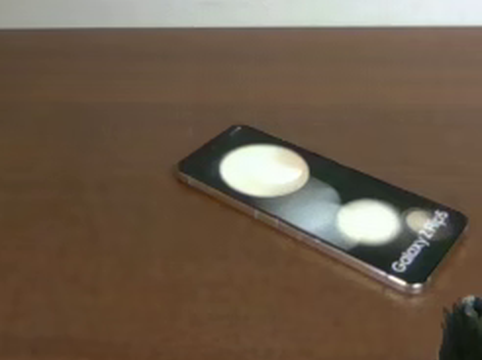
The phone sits thirty-six centimetres from the camera.
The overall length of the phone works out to seventeen centimetres.
